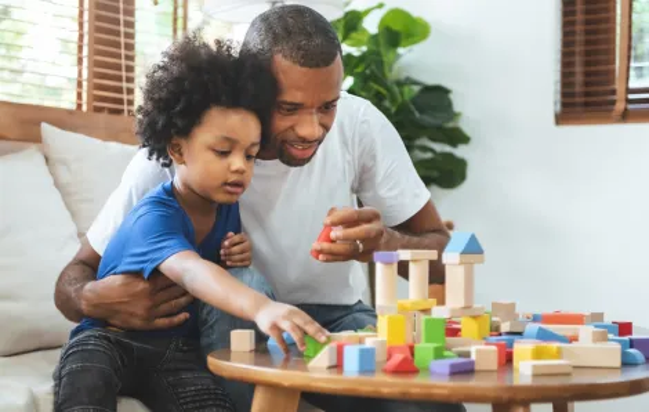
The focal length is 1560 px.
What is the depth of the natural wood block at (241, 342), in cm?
189.3
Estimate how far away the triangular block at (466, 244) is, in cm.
187.5
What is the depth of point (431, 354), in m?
1.75
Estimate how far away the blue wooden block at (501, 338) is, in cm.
185.5
